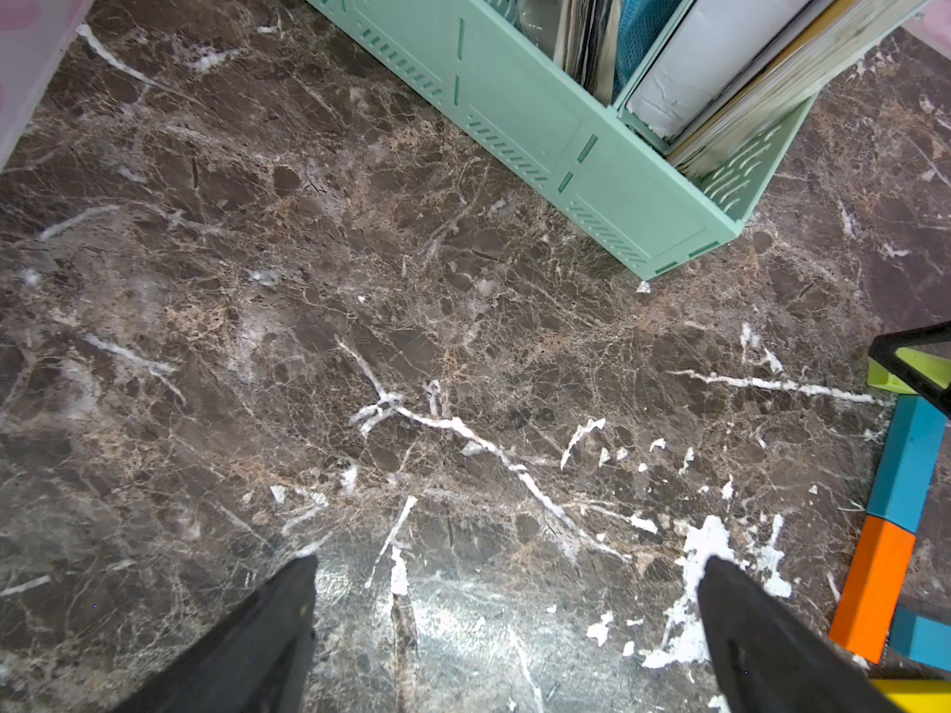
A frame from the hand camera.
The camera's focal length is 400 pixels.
Tell me the along-axis distance from the gripper's tips to the teal body block seen at (916,432). Report lengths in cm. Roughly is fine.
17 centimetres

What's the planar correction from the current tool axis to the orange block seen at (860,627), in cm? Roughly is fine.
Right 25 centimetres; down 20 centimetres

How far left or right should I steer the arm to line up with the lime-green block seen at (935,367), in cm? Roughly is fine.
Right 27 centimetres

Where is the teal body block seen at (916,432) left-right relative to the gripper fingers, and how far, in cm? Roughly is fine.
Right 30 centimetres

